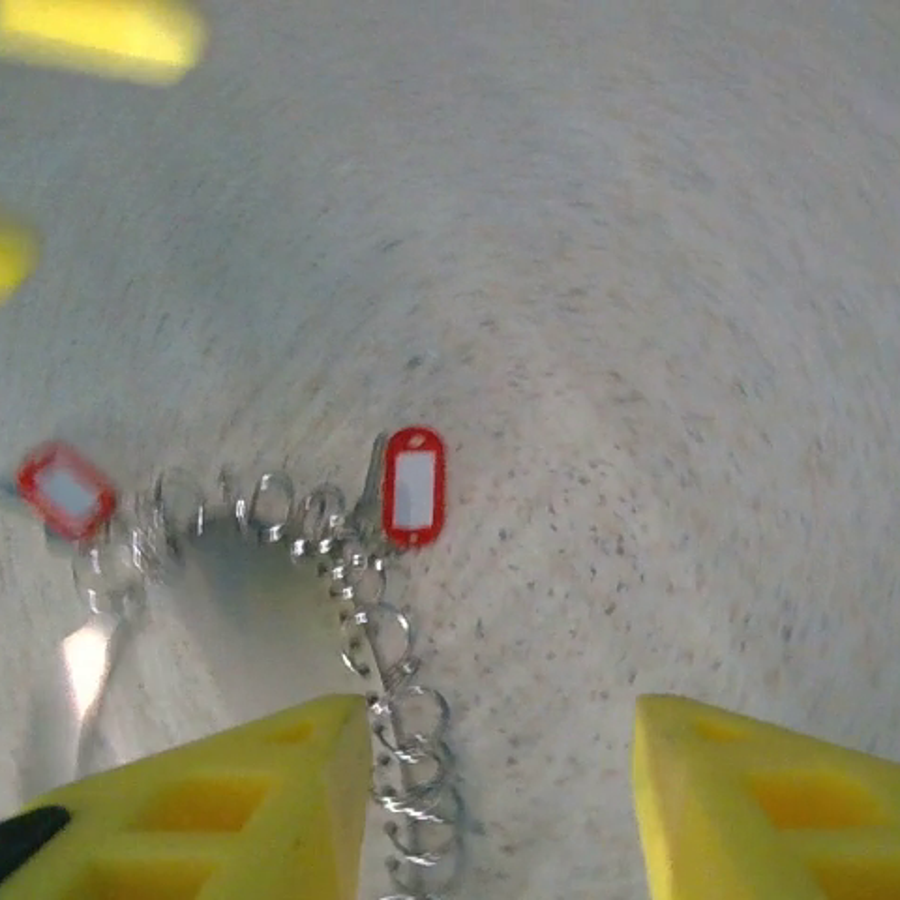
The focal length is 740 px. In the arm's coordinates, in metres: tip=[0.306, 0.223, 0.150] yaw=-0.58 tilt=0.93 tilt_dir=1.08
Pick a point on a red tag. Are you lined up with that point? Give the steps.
Red tag: at (413, 486)
Where the gripper would land if lowered vertically: (556, 786)
Error right in the picture ≈ -0.048 m
Error up in the picture ≈ 0.100 m
Picture right, in the arm's axes = (cos(yaw), sin(yaw)) = (cos(-0.58), sin(-0.58)) = (0.836, -0.548)
Picture up, in the arm's axes = (-sin(yaw), cos(yaw)) = (0.548, 0.836)
Move = error right × picture right + error up × picture up = -0.048 × (0.836, -0.548) + 0.100 × (0.548, 0.836) = (0.015, 0.110) m
New position = tip + move = (0.306, 0.223) + (0.015, 0.110) = (0.321, 0.333) m
Length of the move = √(0.015² + 0.110²) = 0.111 m
Lined up (within 0.02 m)? 0.111 ≥ 0.02, so no
